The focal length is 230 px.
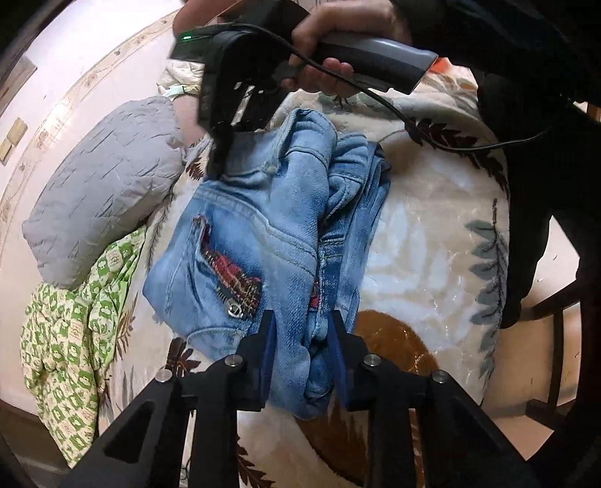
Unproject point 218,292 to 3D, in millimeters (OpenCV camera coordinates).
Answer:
(-59, 25, 158)

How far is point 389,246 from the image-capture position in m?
0.17

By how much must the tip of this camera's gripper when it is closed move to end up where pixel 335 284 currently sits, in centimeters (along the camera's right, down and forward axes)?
(2.1, -1.9, 0.2)

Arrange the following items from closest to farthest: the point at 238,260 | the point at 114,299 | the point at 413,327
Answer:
1. the point at 413,327
2. the point at 238,260
3. the point at 114,299

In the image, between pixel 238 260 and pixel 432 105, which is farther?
pixel 432 105

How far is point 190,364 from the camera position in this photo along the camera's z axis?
8.36 inches

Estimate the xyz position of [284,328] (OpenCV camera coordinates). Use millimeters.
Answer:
(-8, 35, 112)

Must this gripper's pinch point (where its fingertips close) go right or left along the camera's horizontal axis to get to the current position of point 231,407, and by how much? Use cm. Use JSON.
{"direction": "left", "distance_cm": 2.0}

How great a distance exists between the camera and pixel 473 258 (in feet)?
0.45

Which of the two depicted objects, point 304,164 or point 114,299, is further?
point 114,299

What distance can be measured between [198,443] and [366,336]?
12.8cm

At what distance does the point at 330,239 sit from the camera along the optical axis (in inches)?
5.56

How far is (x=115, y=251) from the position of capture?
1.334 ft

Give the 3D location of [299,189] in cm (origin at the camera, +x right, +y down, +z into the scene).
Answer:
(0.0, -3.8, 12.4)

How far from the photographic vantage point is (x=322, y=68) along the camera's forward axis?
0.385 ft

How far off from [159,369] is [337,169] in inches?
12.02

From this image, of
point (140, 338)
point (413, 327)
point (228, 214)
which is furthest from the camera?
point (140, 338)

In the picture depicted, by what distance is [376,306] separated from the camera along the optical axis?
15.2cm

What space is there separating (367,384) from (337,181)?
0.375ft

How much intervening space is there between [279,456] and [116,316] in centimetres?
43.0

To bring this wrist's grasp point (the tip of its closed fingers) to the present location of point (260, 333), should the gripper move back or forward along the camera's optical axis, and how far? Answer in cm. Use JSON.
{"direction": "back", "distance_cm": 3.3}

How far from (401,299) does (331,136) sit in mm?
119

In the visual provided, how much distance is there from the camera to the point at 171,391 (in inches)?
2.23

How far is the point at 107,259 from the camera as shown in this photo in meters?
0.40

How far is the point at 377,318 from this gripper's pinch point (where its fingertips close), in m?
0.06

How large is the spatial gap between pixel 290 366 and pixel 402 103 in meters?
0.28

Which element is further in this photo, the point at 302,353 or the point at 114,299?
the point at 114,299
